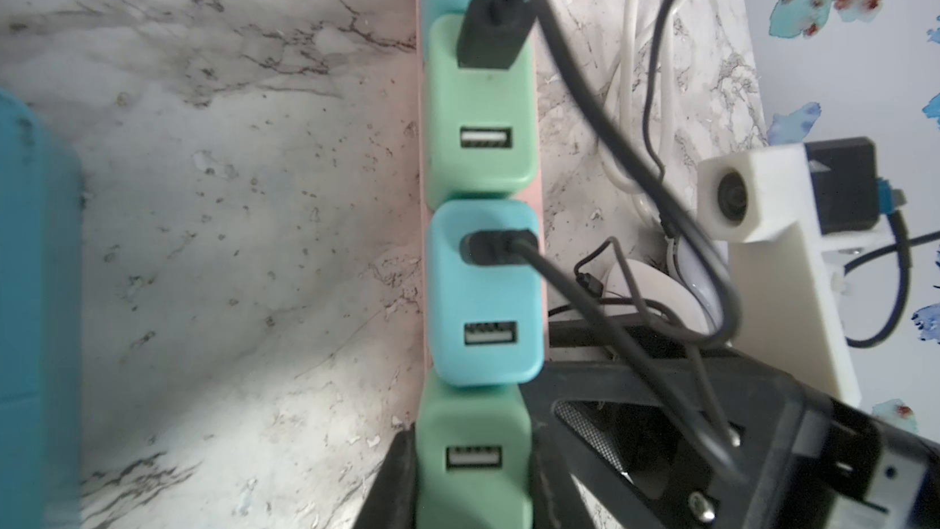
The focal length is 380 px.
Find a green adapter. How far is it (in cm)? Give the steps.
Pixel: (475, 503)
Edges: (418, 467), (528, 466)
Size in the image = sqrt((528 - 418)^2 + (467 - 466)^2) = 110 px
Actual size ≈ 2.1 cm
Distance from the camera = focal length * actual size / size in the image = 380 * 2.1 / 110 = 7.3 cm
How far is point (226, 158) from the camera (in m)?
0.120
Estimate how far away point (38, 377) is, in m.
0.074
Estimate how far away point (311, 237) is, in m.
0.133
